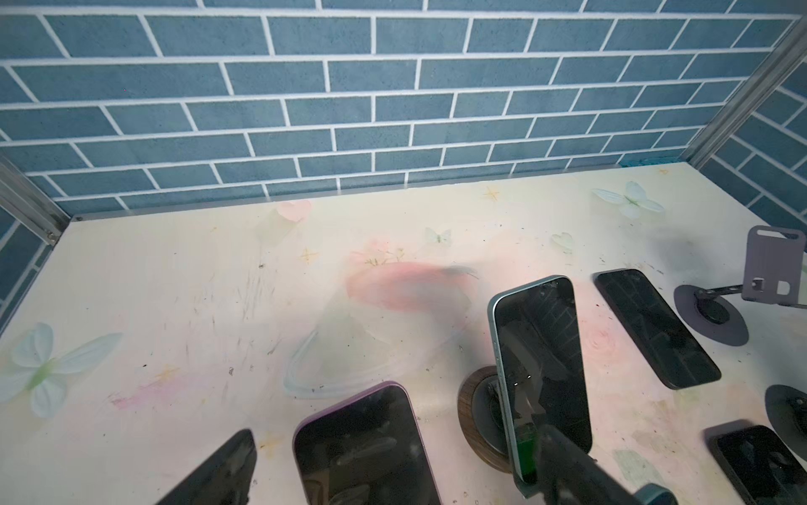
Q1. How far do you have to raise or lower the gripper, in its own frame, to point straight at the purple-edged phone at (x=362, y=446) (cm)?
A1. down: 6.9 centimetres

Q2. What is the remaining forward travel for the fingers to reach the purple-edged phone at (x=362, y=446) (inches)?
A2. 1.8 inches

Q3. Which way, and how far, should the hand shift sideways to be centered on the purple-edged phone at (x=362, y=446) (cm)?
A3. left: 1.6 centimetres

